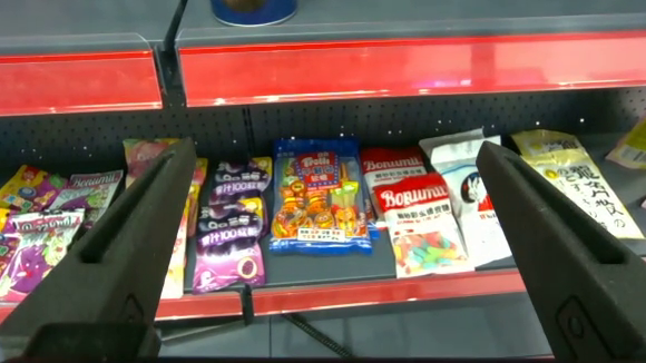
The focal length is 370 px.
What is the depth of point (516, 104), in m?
0.696
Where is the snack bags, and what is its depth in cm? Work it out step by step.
Location: (316, 195)
Endpoints: (273, 196), (364, 196)
Apparent size = 364 - 273 = 91 px
Real size: about 15.5 cm
Distance = focal length * real size / apparent size = 370 * 15.5 / 91 = 63.0 cm
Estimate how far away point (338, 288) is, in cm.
55.2
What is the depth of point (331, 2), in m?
0.284
